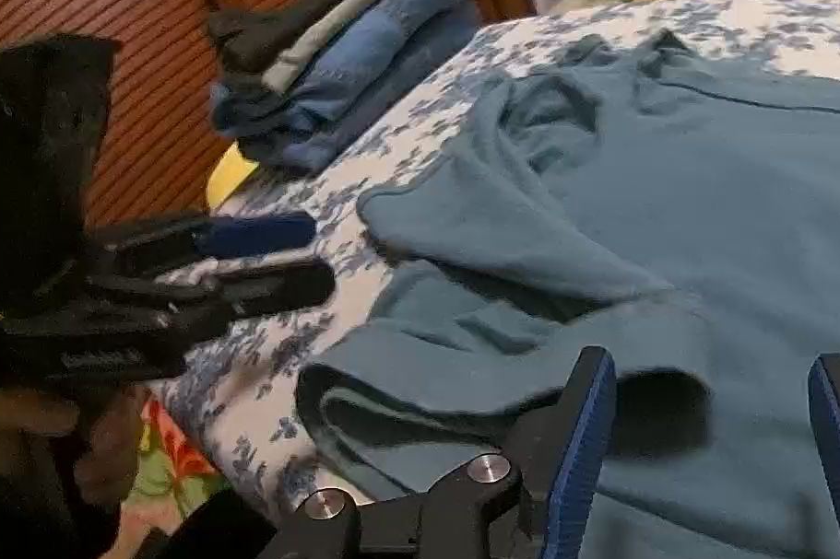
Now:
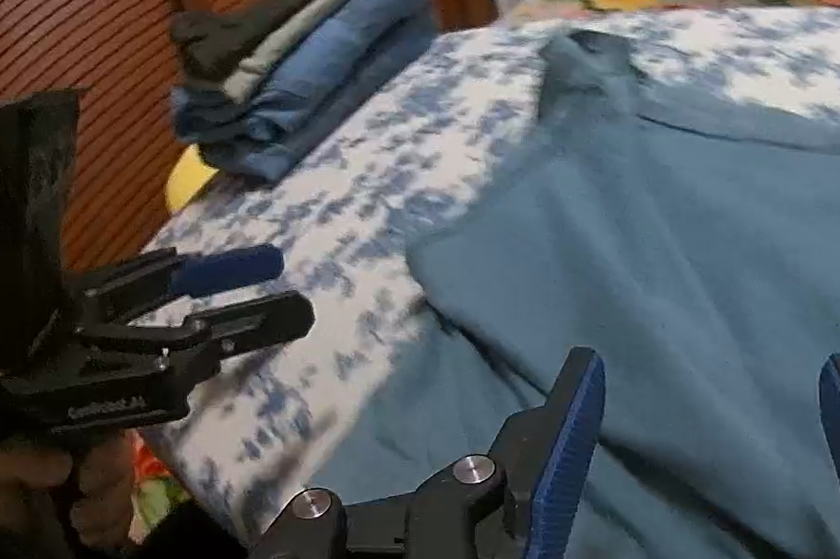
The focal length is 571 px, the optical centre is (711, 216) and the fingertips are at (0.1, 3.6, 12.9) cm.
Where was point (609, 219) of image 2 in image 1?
[658, 188]
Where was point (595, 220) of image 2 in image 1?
[643, 189]
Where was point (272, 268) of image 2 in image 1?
[302, 236]
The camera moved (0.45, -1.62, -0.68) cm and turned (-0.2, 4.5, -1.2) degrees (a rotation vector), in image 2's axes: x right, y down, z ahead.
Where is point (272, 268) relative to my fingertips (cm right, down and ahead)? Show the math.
Match in image 1: (302, 236)
Lens distortion: too large to triangulate
Estimated depth ≈ 21.1 cm
Right of the camera ≈ -20.9 cm
Down from the camera ≈ 2.5 cm
From the fingertips = (right, down, depth) - fingertips = (-20.9, 2.5, 21.1) - (0.1, 3.6, 12.9) = (-21.0, -1.1, 8.2) cm
Between the fingers? no
